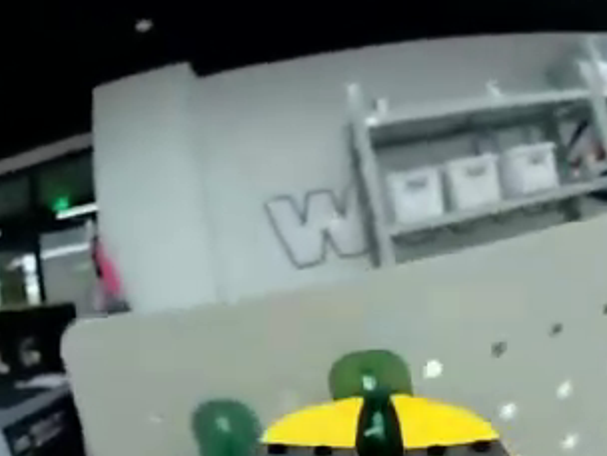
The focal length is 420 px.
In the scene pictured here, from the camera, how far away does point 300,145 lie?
274.5 cm

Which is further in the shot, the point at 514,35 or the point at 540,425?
the point at 514,35

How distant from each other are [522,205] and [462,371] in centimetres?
212.7

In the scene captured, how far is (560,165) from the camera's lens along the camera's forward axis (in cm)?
256.6

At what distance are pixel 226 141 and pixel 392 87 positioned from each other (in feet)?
3.878

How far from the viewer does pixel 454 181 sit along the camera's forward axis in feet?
6.707

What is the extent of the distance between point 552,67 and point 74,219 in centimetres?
396.5

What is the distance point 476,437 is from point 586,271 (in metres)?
0.101

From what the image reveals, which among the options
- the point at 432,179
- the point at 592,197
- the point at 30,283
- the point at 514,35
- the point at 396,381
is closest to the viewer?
the point at 396,381

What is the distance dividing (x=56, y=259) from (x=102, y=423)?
3650 millimetres

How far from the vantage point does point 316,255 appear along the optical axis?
2.677 metres

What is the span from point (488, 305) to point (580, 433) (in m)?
0.075

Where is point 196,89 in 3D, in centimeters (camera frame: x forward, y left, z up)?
(282.3, 77.6, 95.6)

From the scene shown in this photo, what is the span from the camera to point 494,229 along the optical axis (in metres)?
2.582

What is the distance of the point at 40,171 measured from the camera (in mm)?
3230

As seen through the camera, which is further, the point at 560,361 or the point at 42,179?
the point at 42,179

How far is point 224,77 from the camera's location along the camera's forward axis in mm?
2822

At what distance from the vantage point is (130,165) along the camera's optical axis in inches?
101.45

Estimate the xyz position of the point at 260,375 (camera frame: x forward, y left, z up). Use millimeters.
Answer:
(142, 16, -51)

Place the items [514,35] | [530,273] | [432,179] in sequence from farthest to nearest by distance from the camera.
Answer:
[514,35] > [432,179] > [530,273]

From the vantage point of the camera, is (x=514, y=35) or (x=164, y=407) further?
(x=514, y=35)

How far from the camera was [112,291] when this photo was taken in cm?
234.7

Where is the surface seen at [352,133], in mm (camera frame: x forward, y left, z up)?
(2692, -311, 614)
